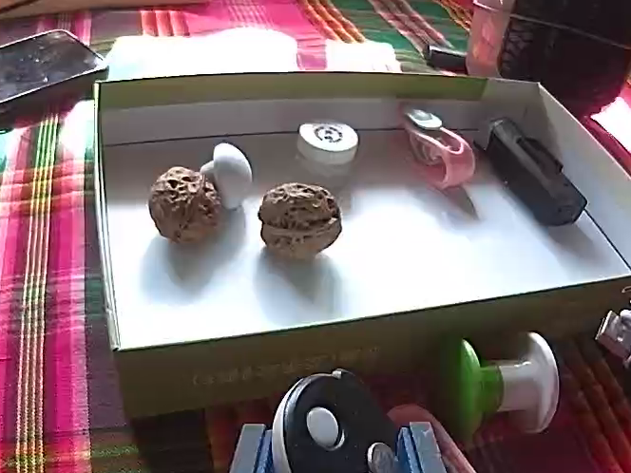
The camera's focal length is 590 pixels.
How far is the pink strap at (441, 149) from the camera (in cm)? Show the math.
Physical size ≈ 4.6 cm
Endpoints: (407, 108), (468, 181)
Apparent size = √((468 - 407)² + (181 - 108)²) = 95 px
Depth = focal length · physical size / apparent size = 590 · 4.6 / 95 = 28.6 cm
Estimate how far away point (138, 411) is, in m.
0.17
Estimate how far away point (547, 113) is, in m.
0.30
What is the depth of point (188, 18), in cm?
36.7
